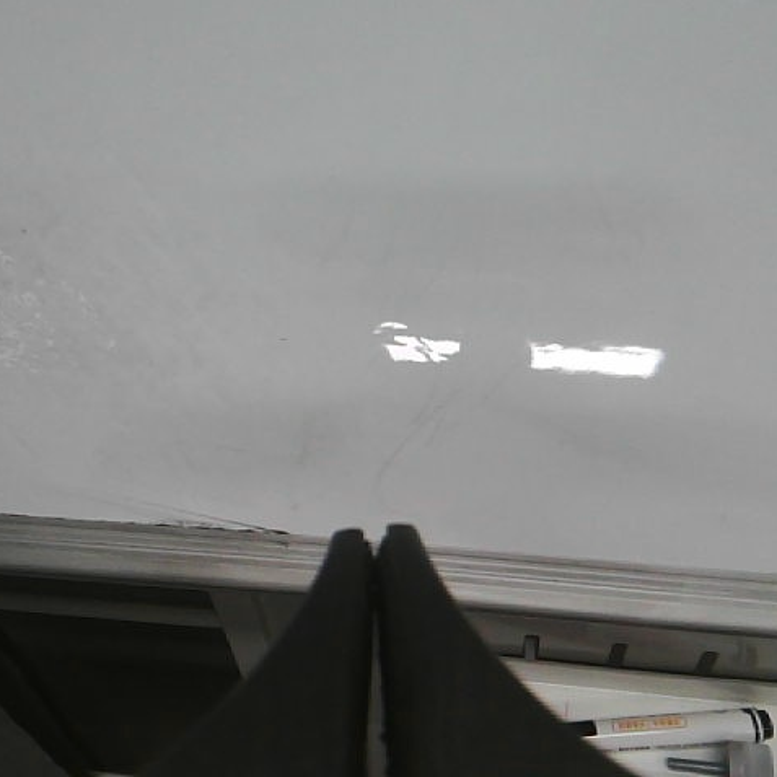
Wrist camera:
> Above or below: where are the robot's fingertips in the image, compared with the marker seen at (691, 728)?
above
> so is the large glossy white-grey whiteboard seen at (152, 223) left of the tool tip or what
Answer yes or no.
yes
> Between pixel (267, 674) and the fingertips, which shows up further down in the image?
pixel (267, 674)
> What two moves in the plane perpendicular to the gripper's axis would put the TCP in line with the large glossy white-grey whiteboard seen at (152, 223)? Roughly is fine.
7cm to the left / 2cm up
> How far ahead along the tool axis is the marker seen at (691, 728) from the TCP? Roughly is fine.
19cm
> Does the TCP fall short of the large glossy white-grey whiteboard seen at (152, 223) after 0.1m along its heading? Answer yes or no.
yes
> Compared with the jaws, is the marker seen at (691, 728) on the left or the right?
right
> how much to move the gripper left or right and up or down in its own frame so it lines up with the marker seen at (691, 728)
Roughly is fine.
15cm to the right / 21cm down
